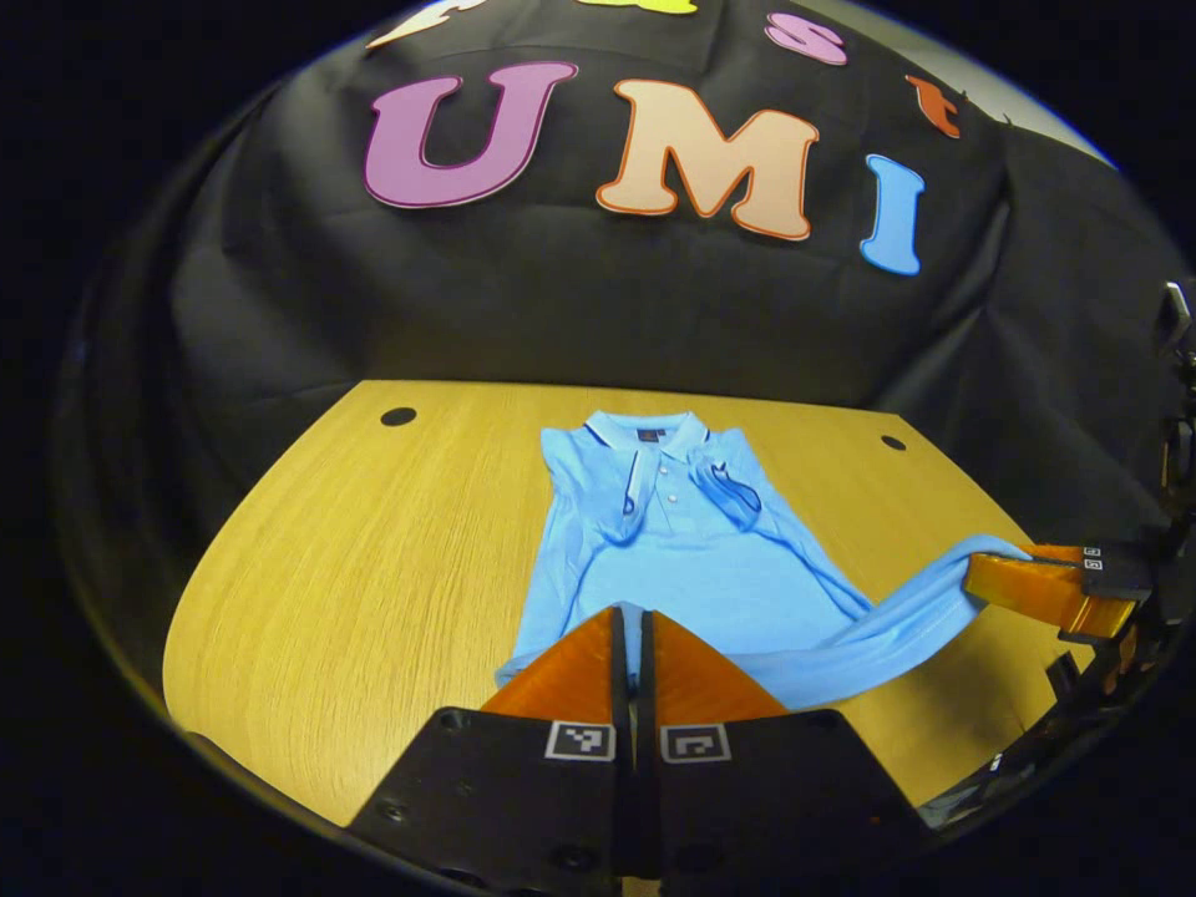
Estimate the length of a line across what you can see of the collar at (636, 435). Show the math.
True size: about 15.7 cm
Edge pixels: (594, 435), (709, 436)
Apparent size = sqrt((709 - 594)^2 + (436 - 435)^2) = 115 px
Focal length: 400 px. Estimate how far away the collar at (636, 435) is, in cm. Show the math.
Distance = focal length * true size / apparent size = 400 * 15.7 / 115 = 54.6 cm
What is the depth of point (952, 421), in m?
0.817
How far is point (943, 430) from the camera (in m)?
0.834
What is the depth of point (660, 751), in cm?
5.7
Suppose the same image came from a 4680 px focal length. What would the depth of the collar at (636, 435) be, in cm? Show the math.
Distance = focal length * true size / apparent size = 4680 * 15.7 / 115 = 638.9 cm
